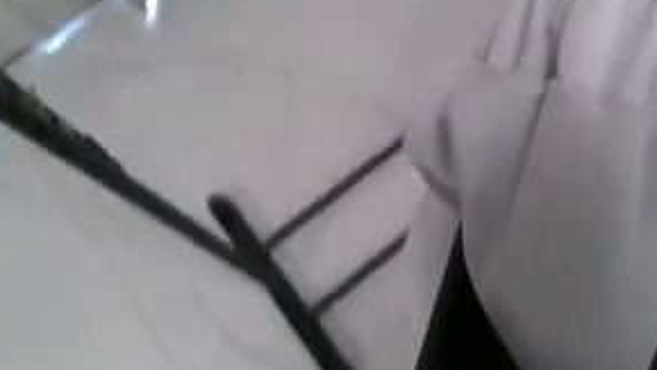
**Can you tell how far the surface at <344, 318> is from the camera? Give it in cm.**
About 115.9 cm from the camera.

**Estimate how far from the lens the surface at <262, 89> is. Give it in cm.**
It's roughly 137.8 cm from the lens.

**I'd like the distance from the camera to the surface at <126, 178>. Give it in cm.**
81.2 cm.

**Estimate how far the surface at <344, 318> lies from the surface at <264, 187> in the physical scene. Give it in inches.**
approx 11.0 in

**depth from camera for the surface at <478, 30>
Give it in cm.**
Around 129.0 cm.

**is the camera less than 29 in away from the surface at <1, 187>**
nope

